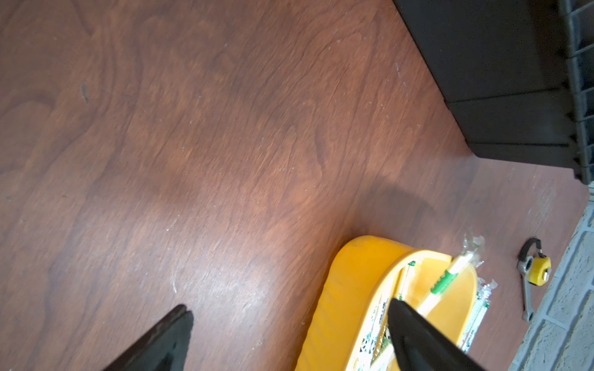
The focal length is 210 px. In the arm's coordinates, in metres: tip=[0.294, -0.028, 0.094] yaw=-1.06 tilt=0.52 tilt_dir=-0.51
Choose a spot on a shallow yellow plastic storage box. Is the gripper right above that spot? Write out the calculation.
Shallow yellow plastic storage box: at (368, 263)
Spot straight below the gripper: (249, 237)
Gap right in the picture: about 0.087 m
Gap up in the picture: about -0.023 m
Picture right, in the arm's axes = (cos(yaw), sin(yaw)) = (cos(-1.06), sin(-1.06)) = (0.489, -0.872)
Picture up, in the arm's axes = (-sin(yaw), cos(yaw)) = (0.872, 0.489)
Move = gap right * picture right + gap up * picture up = 0.087 * (0.489, -0.872) + (-0.023) * (0.872, 0.489) = (0.022, -0.087) m
New position = tip + move = (0.294, -0.028) + (0.022, -0.087) = (0.316, -0.115) m
Distance to move = sqrt(0.022^2 + (-0.087)^2) = 0.090 m
Lined up (within 0.02 m)? 0.090 >= 0.02, so no
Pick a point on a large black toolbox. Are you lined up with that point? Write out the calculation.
Large black toolbox: at (508, 53)
Spot straight below the gripper: (249, 237)
Gap right in the picture: about 0.187 m
Gap up in the picture: about 0.129 m
Picture right, in the arm's axes = (cos(yaw), sin(yaw)) = (cos(-1.06), sin(-1.06)) = (0.489, -0.872)
Picture up, in the arm's axes = (-sin(yaw), cos(yaw)) = (0.872, 0.489)
Move = gap right * picture right + gap up * picture up = 0.187 * (0.489, -0.872) + 0.129 * (0.872, 0.489) = (0.204, -0.100) m
New position = tip + move = (0.294, -0.028) + (0.204, -0.100) = (0.498, -0.128) m
Distance to move = sqrt(0.204^2 + (-0.100)^2) = 0.227 m
Lined up (within 0.02 m)? 0.227 >= 0.02, so no
